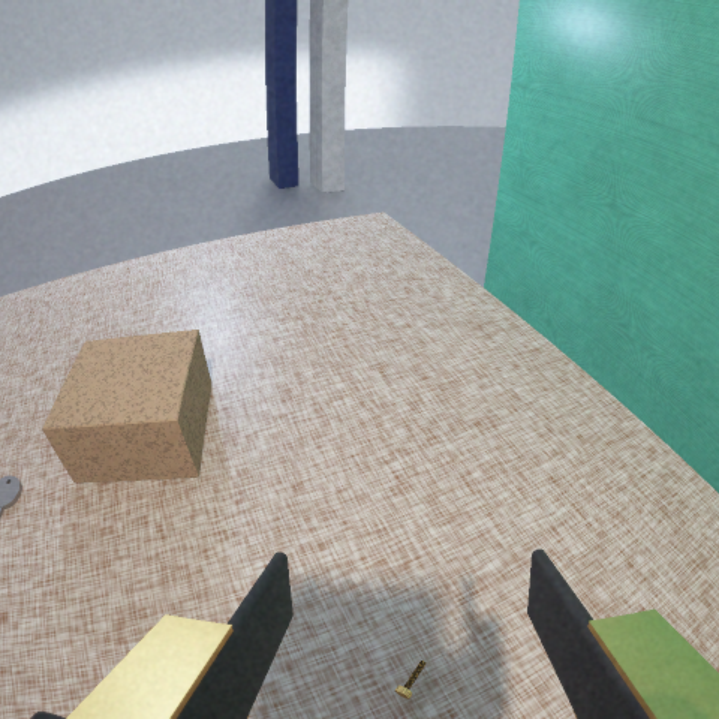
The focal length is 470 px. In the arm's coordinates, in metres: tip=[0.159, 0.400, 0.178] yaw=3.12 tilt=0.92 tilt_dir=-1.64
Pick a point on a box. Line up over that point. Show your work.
Box: pixel (134, 409)
Where the gripper would land if lowered straight down: (396, 678)
Offset right in the image ≈ -0.143 m
Offset up in the image ≈ 0.109 m
Image right, in the arm's axes = (cos(yaw), sin(yaw)) = (cos(3.12), sin(3.12)) = (-1.000, 0.022)
Image up, in the arm's axes = (-sin(yaw), cos(yaw)) = (-0.022, -1.000)
Move = offset right × image right + offset up × image up = -0.143 × (-1.000, 0.022) + 0.109 × (-0.022, -1.000) = (0.141, -0.112) m
Target = tip + move = (0.159, 0.400) + (0.141, -0.112) = (0.300, 0.288) m
Distance to move = √(0.141² + (-0.112)²) = 0.180 m
Lined up to begin with (within 0.02 m)? 0.180 ≥ 0.02, so no
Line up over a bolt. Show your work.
Bolt: pixel (409, 682)
Where the gripper would land if lowered straight down: (396, 678)
Offset right in the image ≈ 0.005 m
Offset up in the image ≈ -0.004 m
Image right, in the arm's axes = (cos(yaw), sin(yaw)) = (cos(3.12), sin(3.12)) = (-1.000, 0.022)
Image up, in the arm's axes = (-sin(yaw), cos(yaw)) = (-0.022, -1.000)
Move = offset right × image right + offset up × image up = 0.005 × (-1.000, 0.022) + (-0.004) × (-0.022, -1.000) = (-0.005, 0.004) m
Target = tip + move = (0.159, 0.400) + (-0.005, 0.004) = (0.154, 0.404) m
Distance to move = √((-0.005)² + 0.004²) = 0.006 m
Lined up to begin with (within 0.02 m)? 0.006 < 0.02, so yes
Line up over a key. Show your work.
Key: pixel (3, 498)
Where the gripper would land if lowered straight down: (396, 678)
Offset right in the image ≈ -0.246 m
Offset up in the image ≈ 0.063 m
Image right, in the arm's axes = (cos(yaw), sin(yaw)) = (cos(3.12), sin(3.12)) = (-1.000, 0.022)
Image up, in the arm's axes = (-sin(yaw), cos(yaw)) = (-0.022, -1.000)
Move = offset right × image right + offset up × image up = -0.246 × (-1.000, 0.022) + 0.063 × (-0.022, -1.000) = (0.245, -0.068) m
Target = tip + move = (0.159, 0.400) + (0.245, -0.068) = (0.404, 0.332) m
Distance to move = √(0.245² + (-0.068)²) = 0.254 m
Lined up to begin with (within 0.02 m)? 0.254 ≥ 0.02, so no
